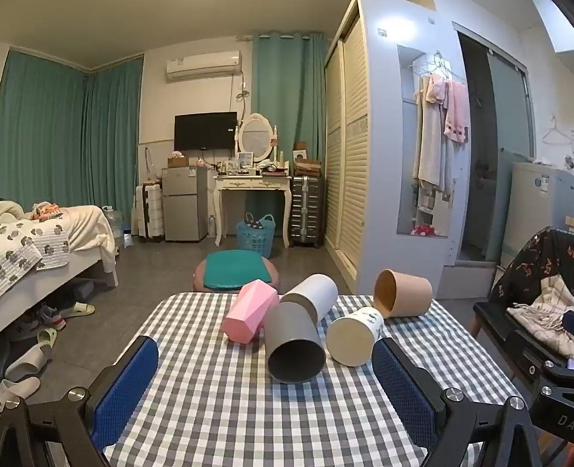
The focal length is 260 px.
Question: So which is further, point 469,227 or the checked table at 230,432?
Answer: point 469,227

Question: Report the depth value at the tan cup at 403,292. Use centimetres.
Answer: 39.8 centimetres

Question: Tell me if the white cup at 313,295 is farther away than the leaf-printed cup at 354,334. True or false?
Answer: true

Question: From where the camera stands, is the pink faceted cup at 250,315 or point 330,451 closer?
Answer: point 330,451

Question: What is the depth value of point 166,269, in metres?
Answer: 1.935 metres

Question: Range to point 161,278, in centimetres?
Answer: 176.8 centimetres

